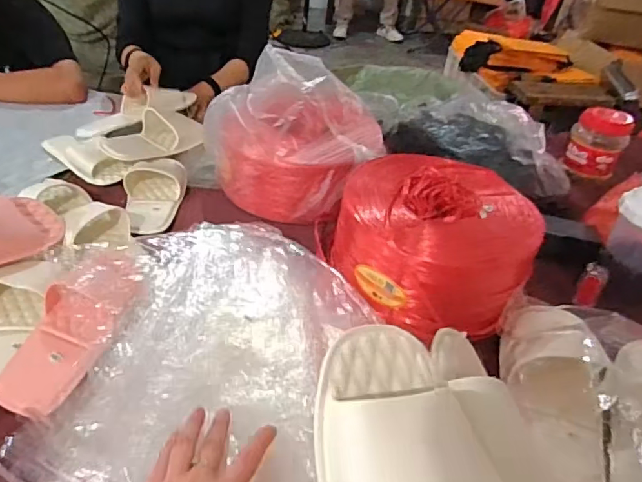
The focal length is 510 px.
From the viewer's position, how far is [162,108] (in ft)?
3.556

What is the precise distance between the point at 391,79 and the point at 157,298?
1250 millimetres

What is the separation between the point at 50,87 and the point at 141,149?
447mm

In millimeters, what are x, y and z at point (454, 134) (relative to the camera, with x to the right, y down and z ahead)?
(246, -199, 970)

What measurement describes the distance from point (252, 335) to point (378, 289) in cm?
17.7

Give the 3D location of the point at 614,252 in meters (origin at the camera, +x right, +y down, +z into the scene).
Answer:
(0.412, 0.015, 0.767)

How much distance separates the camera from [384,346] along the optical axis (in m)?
0.394

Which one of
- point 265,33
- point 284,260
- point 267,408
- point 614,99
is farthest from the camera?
point 614,99

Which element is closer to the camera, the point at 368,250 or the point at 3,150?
the point at 368,250

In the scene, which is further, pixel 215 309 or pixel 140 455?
pixel 215 309

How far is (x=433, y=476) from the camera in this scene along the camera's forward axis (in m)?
0.324

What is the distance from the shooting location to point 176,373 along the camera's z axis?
0.511 metres

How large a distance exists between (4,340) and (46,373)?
83 millimetres

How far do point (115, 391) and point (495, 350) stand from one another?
1.528 ft

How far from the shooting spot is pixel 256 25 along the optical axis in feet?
4.522

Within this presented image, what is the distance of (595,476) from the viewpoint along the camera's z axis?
0.544 m

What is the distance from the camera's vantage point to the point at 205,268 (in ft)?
2.044

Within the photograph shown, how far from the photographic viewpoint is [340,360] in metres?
0.364

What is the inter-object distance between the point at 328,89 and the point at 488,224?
1.268ft

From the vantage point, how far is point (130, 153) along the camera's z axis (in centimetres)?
97.0

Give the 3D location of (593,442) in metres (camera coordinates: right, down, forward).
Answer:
(0.279, 0.207, 0.568)

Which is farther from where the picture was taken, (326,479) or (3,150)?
(3,150)

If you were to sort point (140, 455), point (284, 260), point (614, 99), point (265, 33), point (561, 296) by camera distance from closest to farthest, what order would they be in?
point (140, 455)
point (284, 260)
point (561, 296)
point (265, 33)
point (614, 99)
